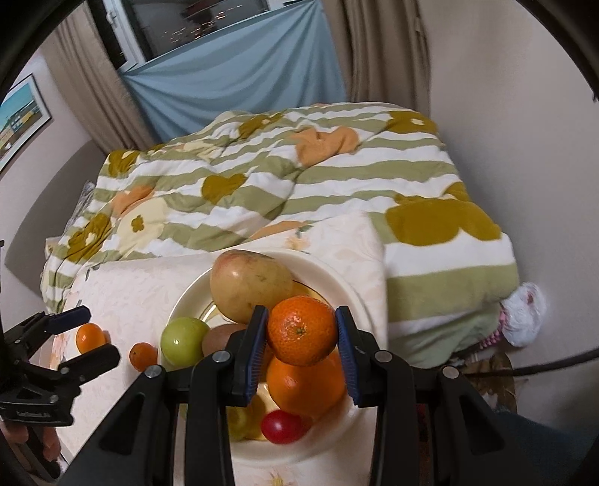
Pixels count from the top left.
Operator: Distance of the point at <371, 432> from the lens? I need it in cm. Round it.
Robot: 13cm
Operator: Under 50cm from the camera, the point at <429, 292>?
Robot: yes
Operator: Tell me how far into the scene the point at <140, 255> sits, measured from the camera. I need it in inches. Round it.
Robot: 25in
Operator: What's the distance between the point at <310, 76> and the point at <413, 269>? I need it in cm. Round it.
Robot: 124cm
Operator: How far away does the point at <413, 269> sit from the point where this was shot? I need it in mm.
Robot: 334mm
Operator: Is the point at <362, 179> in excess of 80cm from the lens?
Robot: no
